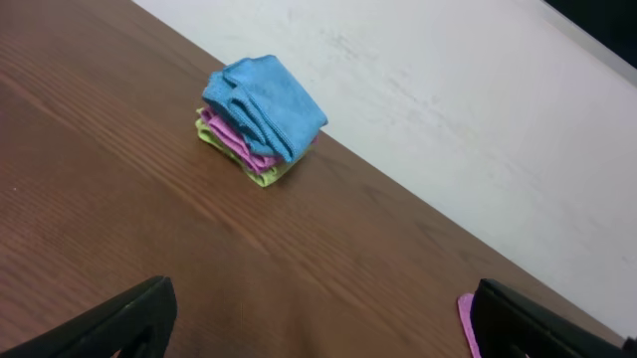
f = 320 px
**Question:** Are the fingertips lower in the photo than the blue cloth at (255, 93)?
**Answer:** Yes

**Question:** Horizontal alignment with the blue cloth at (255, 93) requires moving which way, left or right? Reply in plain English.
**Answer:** Left!

